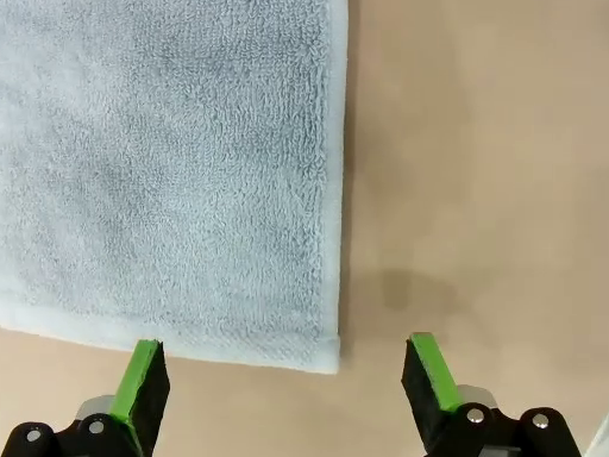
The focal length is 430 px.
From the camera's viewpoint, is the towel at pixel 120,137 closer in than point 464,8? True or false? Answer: False.
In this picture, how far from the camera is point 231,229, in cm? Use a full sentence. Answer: The camera sees point 231,229 at a depth of 15.3 cm.
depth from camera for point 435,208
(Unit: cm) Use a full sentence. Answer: Along the camera's viewing axis, point 435,208 is 14.2 cm out.
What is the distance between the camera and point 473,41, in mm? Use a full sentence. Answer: Point 473,41 has a depth from the camera of 119 mm.
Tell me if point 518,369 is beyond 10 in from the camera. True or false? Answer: False.
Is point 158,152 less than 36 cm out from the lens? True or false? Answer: True.
